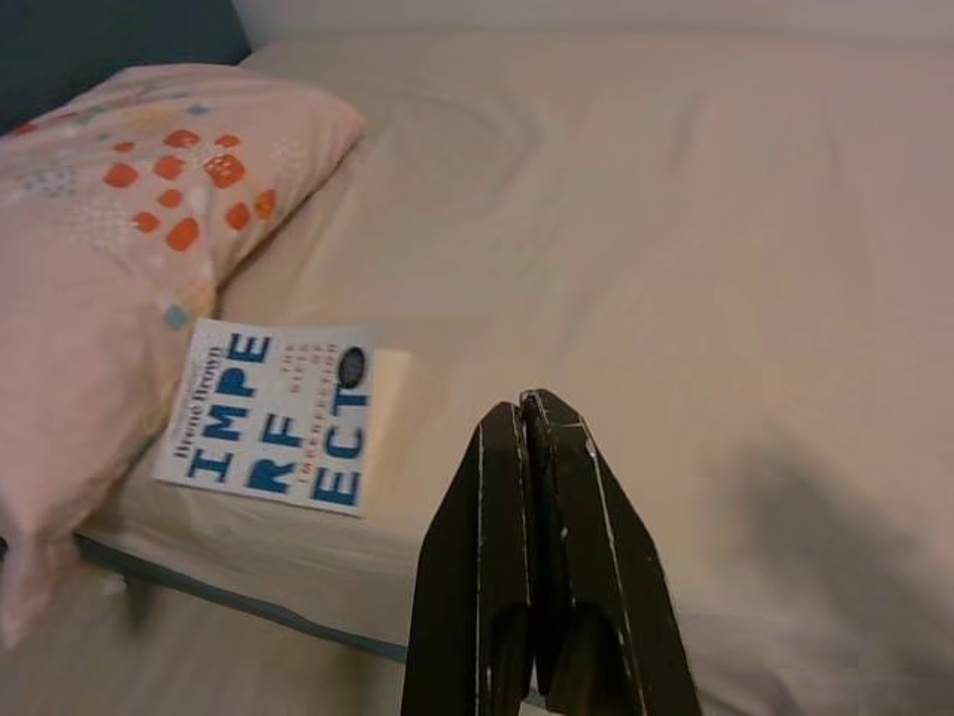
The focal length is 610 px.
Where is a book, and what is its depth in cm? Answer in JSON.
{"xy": [280, 416], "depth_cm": 49.4}
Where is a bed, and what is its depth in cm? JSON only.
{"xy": [626, 254], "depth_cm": 57.2}
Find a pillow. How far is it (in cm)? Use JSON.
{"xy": [105, 224], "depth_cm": 53.3}
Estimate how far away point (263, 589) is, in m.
0.577
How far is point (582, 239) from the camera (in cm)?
59.5
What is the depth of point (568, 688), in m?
0.069
